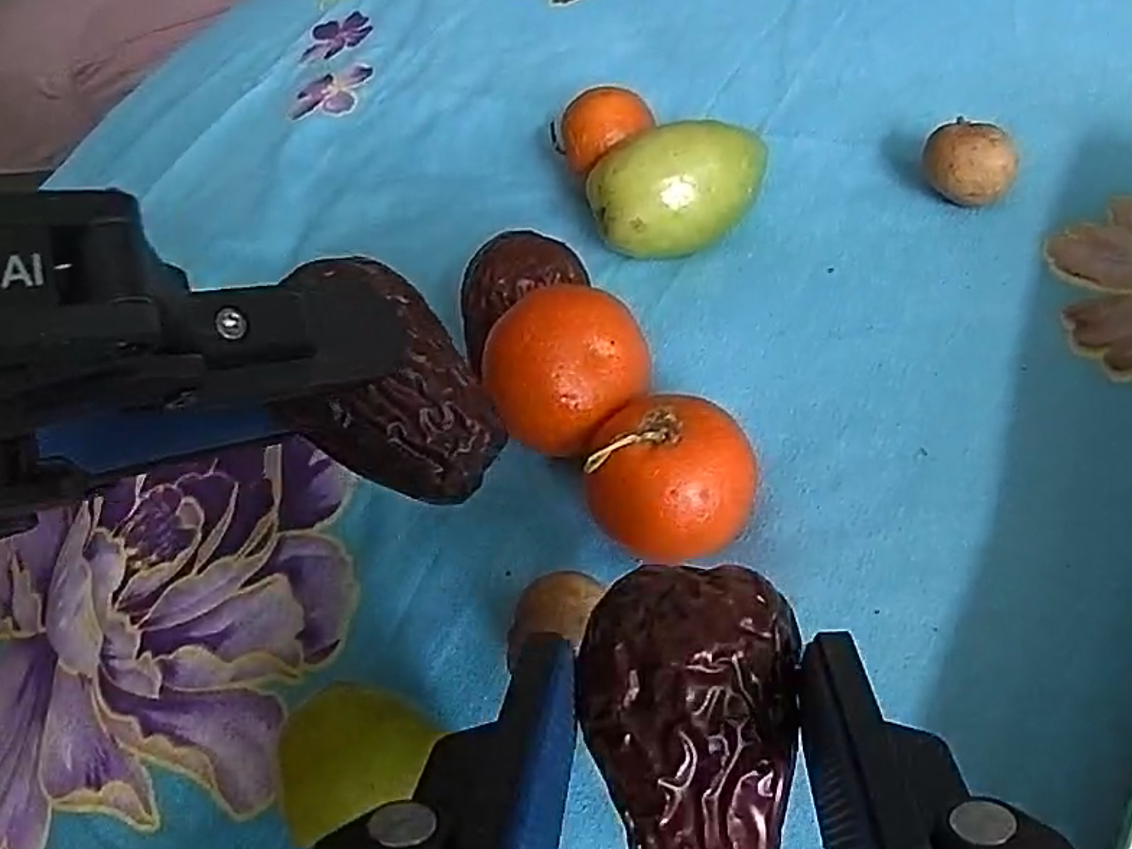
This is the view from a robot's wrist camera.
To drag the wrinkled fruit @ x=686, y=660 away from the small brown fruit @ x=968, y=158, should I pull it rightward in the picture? No
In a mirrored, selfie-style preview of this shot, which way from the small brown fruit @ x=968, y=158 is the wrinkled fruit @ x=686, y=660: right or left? Right
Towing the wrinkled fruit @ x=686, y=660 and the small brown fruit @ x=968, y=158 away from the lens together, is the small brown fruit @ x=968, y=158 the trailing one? No
